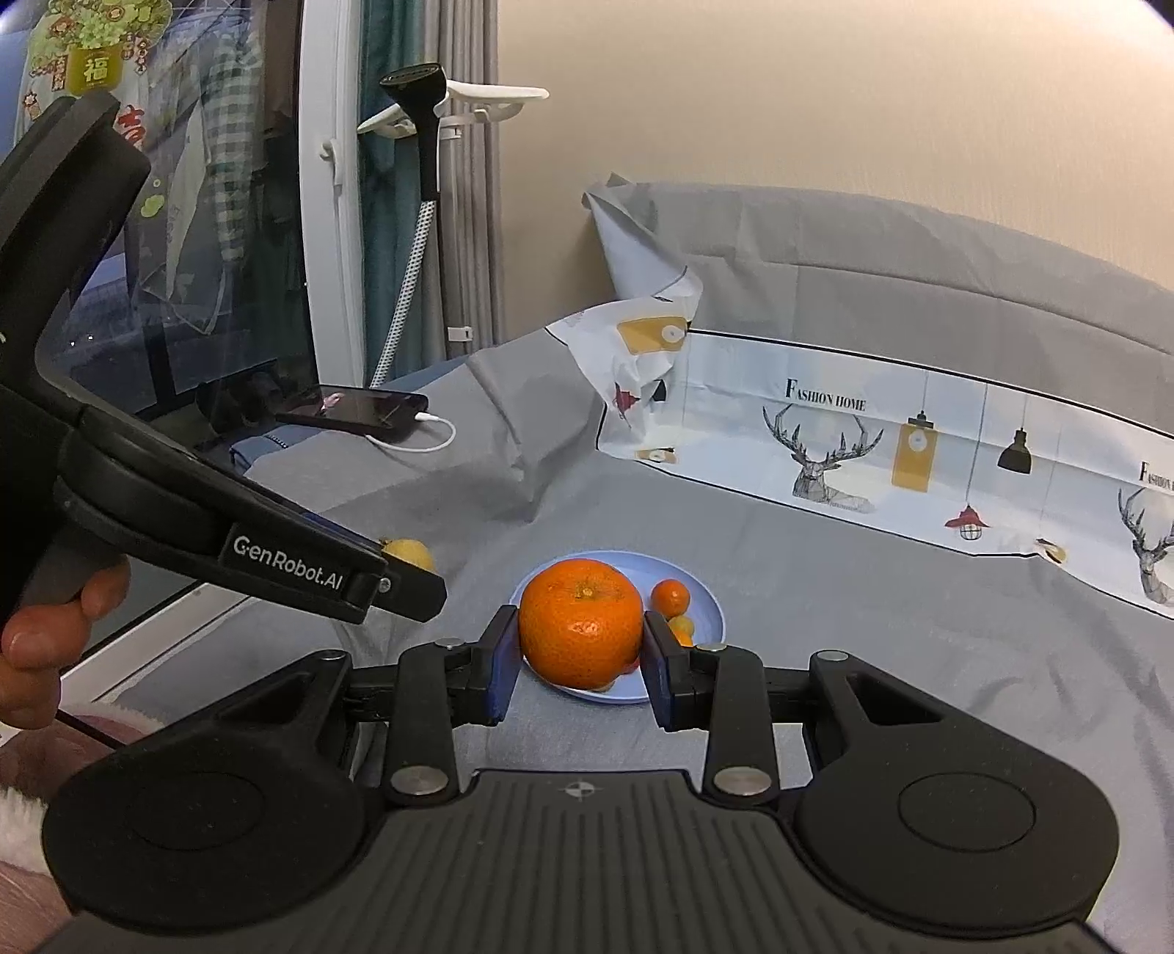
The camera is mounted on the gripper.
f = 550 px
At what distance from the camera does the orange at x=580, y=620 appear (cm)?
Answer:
12.5 cm.
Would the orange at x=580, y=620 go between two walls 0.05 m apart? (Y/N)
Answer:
Y.
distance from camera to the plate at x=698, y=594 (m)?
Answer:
0.520 m.
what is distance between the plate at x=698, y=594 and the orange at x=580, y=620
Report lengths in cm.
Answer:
41.7 cm.
